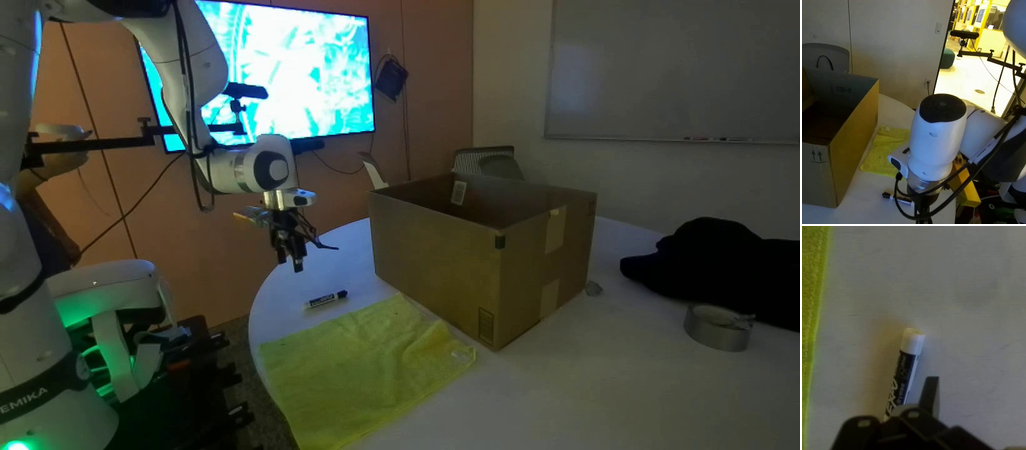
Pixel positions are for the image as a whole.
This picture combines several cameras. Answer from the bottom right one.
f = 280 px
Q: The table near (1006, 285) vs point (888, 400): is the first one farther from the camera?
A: no
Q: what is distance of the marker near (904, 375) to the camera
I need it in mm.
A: The marker near (904, 375) sits about 244 mm away.
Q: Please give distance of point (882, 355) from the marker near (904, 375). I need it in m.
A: Roughly 0.031 m.
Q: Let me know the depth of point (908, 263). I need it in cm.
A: Point (908, 263) sits about 23.7 cm away.
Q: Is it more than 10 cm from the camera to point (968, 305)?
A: yes
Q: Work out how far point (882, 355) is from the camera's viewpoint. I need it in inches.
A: Approximately 10.3 in.
